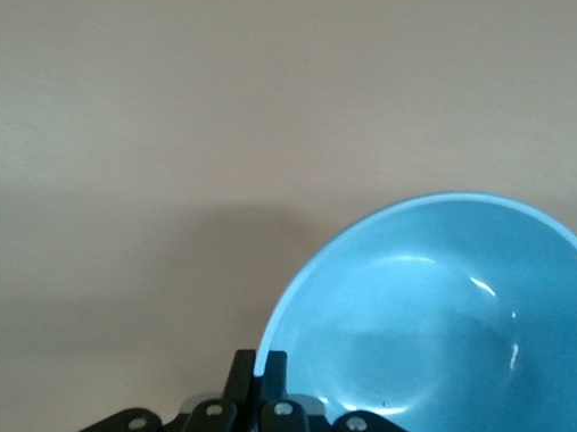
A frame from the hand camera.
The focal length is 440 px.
Which of these is closer to the viewer: the surface at [382, 155] or the surface at [305, 293]? Format: JSON
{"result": "surface at [305, 293]"}
Out of the surface at [362, 400] and the surface at [110, 229], which one is the farther away? Format: JSON
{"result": "surface at [110, 229]"}
Does the surface at [308, 304] appear deeper in the image than the surface at [73, 259]? Format: JSON
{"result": false}
What's the distance between the surface at [305, 293] and the surface at [110, 229]? (Unit: mm) Format: JSON
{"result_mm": 150}
Check whether the distance from the camera to the surface at [35, 366] is below 130 millimeters. Format: JSON
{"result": false}
How far is the surface at [308, 304] to the surface at [73, 259]? (Unit: mm) Format: JSON
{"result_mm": 167}
Can you measure the surface at [382, 155] to the surface at [35, 366]? (Unit: mm) Format: JSON
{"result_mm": 255}
